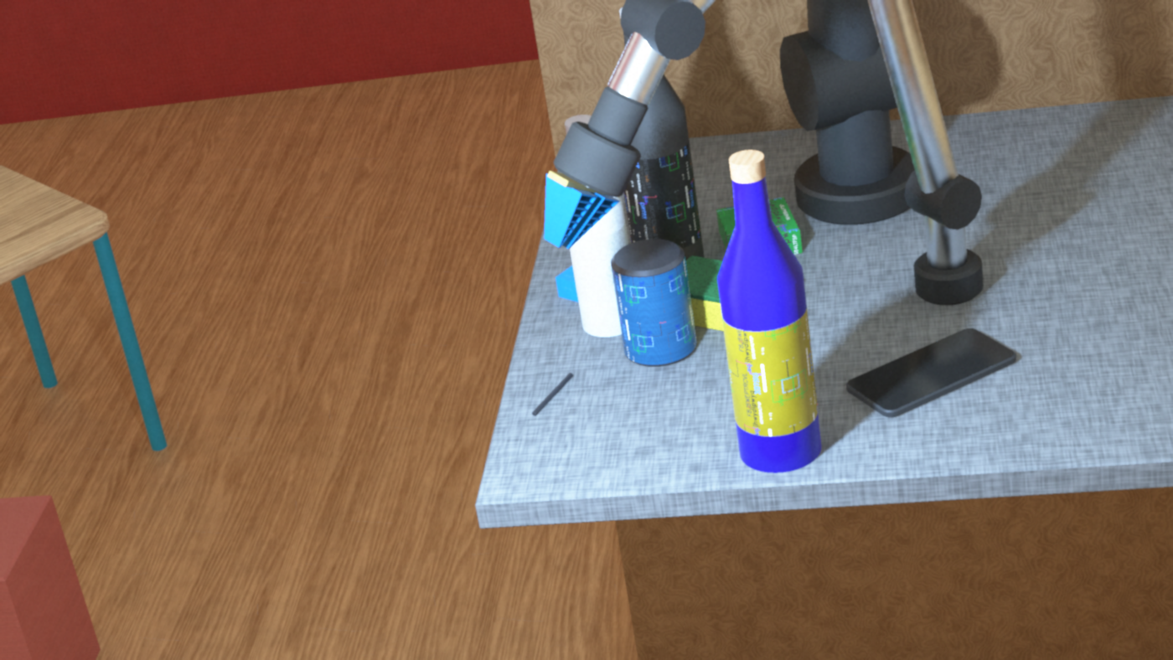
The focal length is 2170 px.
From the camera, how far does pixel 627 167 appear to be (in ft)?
6.250

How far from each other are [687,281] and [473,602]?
1298 millimetres

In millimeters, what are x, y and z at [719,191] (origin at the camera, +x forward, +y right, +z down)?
(2491, 153, -159)

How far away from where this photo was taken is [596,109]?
6.264ft

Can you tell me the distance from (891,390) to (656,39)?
42.5 cm

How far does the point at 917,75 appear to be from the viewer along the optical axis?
2064 mm

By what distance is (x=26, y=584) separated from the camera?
3.102 m

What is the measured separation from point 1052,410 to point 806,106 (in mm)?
501

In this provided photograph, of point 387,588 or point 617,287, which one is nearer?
point 617,287

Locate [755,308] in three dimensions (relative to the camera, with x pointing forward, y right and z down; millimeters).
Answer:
(1891, 147, -19)

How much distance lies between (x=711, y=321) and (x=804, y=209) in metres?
0.255

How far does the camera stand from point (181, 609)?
342.4 cm

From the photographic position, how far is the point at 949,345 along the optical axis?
210.9cm

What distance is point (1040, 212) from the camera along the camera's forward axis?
2.337 m

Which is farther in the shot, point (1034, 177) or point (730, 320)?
point (1034, 177)

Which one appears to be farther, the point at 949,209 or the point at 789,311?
the point at 949,209

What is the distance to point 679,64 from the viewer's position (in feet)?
8.465
